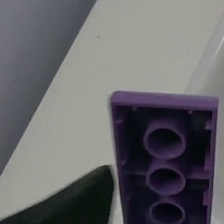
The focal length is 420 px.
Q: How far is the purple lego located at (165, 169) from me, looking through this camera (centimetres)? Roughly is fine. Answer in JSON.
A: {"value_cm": 13}
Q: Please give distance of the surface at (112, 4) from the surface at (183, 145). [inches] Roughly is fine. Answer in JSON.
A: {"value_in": 11}
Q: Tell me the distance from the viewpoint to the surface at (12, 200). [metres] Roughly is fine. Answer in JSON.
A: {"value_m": 0.45}
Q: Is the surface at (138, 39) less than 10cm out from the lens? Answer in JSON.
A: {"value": false}
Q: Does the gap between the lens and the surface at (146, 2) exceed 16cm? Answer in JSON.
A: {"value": true}
